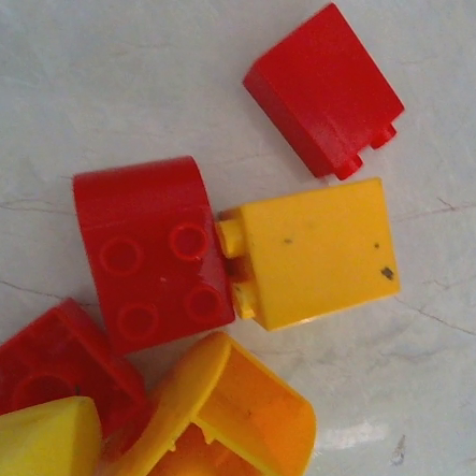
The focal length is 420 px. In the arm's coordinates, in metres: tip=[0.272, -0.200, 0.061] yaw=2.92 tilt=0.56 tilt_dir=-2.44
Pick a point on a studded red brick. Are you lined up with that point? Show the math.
Studded red brick: pixel (150, 251)
Going straight down, the gripper lands at: (269, 394)
Error right in the image ≈ -0.029 m
Error up in the image ≈ 0.038 m
Image right, in the arm's axes = (cos(yaw), sin(yaw)) = (cos(2.92), sin(2.92)) = (-0.976, 0.220)
Image up, in the arm's axes = (-sin(yaw), cos(yaw)) = (-0.220, -0.976)
Move = error right * image right + error up * image up = -0.029 * (-0.976, 0.220) + 0.038 * (-0.220, -0.976) = (0.020, -0.043) m
Goal = tip + move = (0.272, -0.200) + (0.020, -0.043) = (0.292, -0.243) m
Length of the move = sqrt(0.020^2 + (-0.043)^2) = 0.047 m
Lined up (within 0.02 m)? 0.047 >= 0.02, so no
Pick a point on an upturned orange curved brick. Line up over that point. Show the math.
Upturned orange curved brick: pixel (216, 441)
Going straight down, the gripper lands at: (269, 394)
Error right in the image ≈ -0.016 m
Error up in the image ≈ -0.006 m
Image right, in the arm's axes = (cos(yaw), sin(yaw)) = (cos(2.92), sin(2.92)) = (-0.976, 0.220)
Image up, in the arm's axes = (-sin(yaw), cos(yaw)) = (-0.220, -0.976)
Move = error right * image right + error up * image up = -0.016 * (-0.976, 0.220) + (-0.006) * (-0.220, -0.976) = (0.017, 0.002) m
Goal = tip + move = (0.272, -0.200) + (0.017, 0.002) = (0.289, -0.198) m
Length of the move = sqrt(0.017^2 + 0.002^2) = 0.017 m
Lined up to begin with (within 0.02 m)? 0.017 < 0.02, so yes
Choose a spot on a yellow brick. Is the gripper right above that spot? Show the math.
Yellow brick: pixel (314, 251)
Going straight down, the gripper lands at: (269, 394)
Error right in the image ≈ 0.009 m
Error up in the image ≈ 0.037 m
Image right, in the arm's axes = (cos(yaw), sin(yaw)) = (cos(2.92), sin(2.92)) = (-0.976, 0.220)
Image up, in the arm's axes = (-sin(yaw), cos(yaw)) = (-0.220, -0.976)
Move = error right * image right + error up * image up = 0.009 * (-0.976, 0.220) + 0.037 * (-0.220, -0.976) = (-0.017, -0.034) m
Goal = tip + move = (0.272, -0.200) + (-0.017, -0.034) = (0.255, -0.234) m
Length of the move = sqrt((-0.017)^2 + (-0.034)^2) = 0.038 m
Lined up (within 0.02 m)? 0.038 >= 0.02, so no
